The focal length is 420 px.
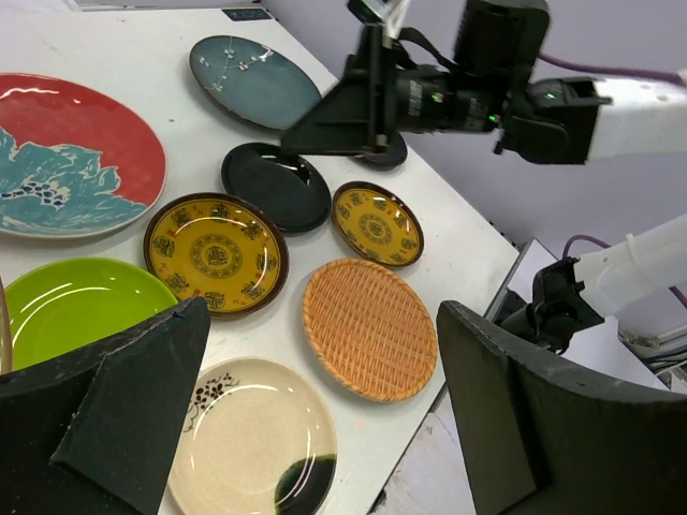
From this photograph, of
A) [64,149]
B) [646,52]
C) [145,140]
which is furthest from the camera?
[646,52]

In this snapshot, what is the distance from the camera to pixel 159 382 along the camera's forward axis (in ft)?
0.368

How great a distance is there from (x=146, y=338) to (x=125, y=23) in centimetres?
68.3

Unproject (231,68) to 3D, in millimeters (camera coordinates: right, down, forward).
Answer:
(-163, -304, 657)

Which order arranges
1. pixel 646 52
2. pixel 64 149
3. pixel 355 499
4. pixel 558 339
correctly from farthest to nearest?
pixel 646 52 → pixel 558 339 → pixel 64 149 → pixel 355 499

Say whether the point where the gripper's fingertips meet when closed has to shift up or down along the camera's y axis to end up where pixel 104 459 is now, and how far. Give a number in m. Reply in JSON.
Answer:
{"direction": "down", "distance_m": 0.025}

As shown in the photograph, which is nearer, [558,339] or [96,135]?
[96,135]

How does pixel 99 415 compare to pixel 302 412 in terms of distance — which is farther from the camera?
pixel 302 412

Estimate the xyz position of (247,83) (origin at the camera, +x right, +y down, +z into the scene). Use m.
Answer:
(-0.138, -0.281, 0.659)

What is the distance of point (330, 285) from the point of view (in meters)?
0.495

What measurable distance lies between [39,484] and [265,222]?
0.433 metres

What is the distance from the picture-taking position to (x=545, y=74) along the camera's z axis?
68.0 centimetres

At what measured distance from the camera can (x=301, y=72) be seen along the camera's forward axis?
0.726m

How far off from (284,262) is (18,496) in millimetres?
411

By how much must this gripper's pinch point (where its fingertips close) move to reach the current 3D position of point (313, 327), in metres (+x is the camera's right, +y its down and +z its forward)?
(-0.017, 0.053, 0.299)

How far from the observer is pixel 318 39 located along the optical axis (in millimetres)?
868

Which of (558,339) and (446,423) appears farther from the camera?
(558,339)

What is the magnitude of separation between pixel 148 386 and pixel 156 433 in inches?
0.57

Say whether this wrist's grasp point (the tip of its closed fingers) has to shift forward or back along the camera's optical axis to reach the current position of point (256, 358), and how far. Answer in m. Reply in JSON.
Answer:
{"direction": "forward", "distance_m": 0.253}

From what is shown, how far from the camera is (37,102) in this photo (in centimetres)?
44.7

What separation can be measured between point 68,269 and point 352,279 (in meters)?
0.298

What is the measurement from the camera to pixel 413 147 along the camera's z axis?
0.860m

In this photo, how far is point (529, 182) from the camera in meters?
0.773

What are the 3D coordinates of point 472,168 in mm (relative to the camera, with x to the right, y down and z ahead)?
(267, -180, 816)

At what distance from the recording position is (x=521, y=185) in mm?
783

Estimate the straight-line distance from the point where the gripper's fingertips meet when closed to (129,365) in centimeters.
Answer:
6.8

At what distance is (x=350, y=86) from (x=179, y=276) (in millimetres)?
246
